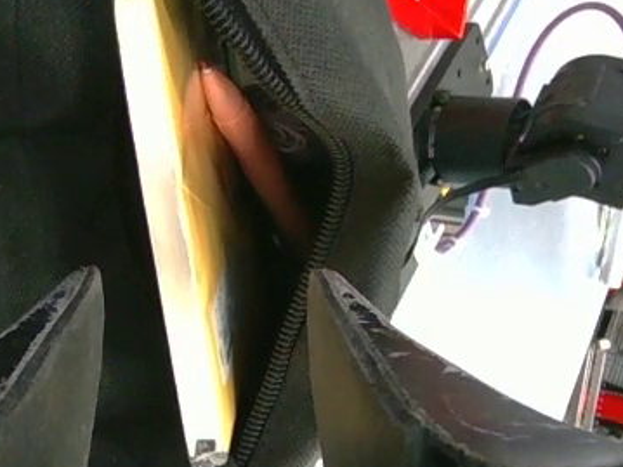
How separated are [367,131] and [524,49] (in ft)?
1.862

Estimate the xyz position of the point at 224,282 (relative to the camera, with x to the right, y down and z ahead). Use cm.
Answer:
(-2.2, 1.2, 18.8)

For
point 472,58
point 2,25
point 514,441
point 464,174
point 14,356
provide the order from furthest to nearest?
1. point 472,58
2. point 464,174
3. point 2,25
4. point 14,356
5. point 514,441

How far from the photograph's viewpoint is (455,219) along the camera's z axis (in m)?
0.592

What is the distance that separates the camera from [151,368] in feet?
0.653

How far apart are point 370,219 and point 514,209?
0.577 meters

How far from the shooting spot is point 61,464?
9.7 cm

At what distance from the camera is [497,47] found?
647mm

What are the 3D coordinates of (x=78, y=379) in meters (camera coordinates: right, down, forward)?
(-0.036, 0.022, 0.112)

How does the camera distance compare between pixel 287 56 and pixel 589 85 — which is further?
pixel 589 85

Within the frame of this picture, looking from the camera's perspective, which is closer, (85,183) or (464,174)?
(85,183)

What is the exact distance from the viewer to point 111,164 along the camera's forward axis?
0.188m

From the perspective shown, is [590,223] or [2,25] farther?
[590,223]

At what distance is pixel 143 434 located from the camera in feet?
0.644

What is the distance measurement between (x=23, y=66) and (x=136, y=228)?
52mm

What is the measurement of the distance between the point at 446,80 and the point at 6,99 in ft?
1.413

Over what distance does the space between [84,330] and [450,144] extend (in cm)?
42.9

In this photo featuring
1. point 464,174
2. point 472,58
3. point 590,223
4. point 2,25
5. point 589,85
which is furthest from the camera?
point 590,223

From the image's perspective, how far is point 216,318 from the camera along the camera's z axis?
17.5cm

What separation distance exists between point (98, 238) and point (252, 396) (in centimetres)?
5.9

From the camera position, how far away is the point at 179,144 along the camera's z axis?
152 mm

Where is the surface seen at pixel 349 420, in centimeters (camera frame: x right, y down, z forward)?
(0.4, 2.4, 9.9)

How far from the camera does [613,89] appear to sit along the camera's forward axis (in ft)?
1.533
